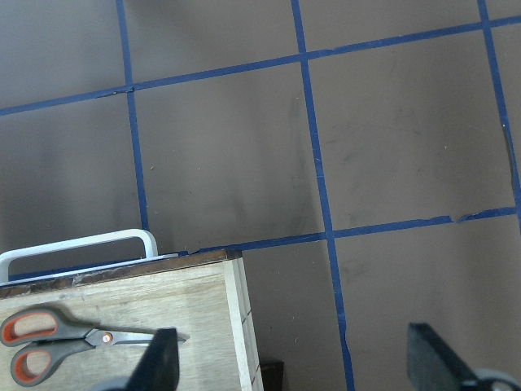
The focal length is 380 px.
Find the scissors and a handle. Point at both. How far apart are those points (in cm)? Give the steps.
Scissors: at (57, 336), depth ~ 38.7 cm
Handle: at (53, 352), depth ~ 38.6 cm
Offset in the image plane ~ 1.7 cm
Depth offset = 38.7 - 38.6 = 0.1 cm
Distance = sqrt(offset in the image plane**2 + depth offset**2) = sqrt(1.7**2 + 0.1**2) = 1.7 cm
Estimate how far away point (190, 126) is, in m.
0.51
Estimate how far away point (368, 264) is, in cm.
48.4
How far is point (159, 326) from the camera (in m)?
0.39
